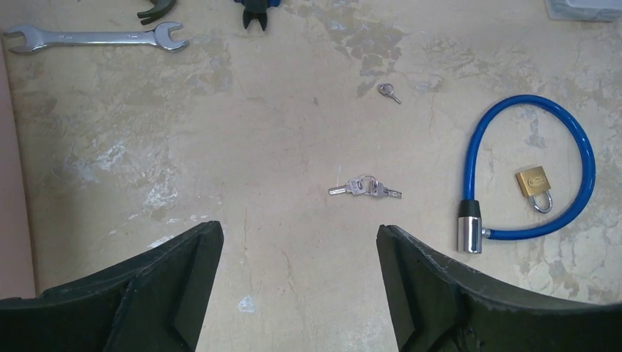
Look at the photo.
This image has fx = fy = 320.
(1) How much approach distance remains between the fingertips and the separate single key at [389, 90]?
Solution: 10.3 inches.
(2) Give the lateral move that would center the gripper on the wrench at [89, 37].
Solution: 9.3 inches to the left.
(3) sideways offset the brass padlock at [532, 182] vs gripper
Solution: 11.1 inches to the right.
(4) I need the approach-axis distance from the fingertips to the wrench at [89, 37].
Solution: 10.1 inches.
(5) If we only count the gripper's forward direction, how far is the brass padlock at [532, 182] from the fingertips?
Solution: 7.0 inches.
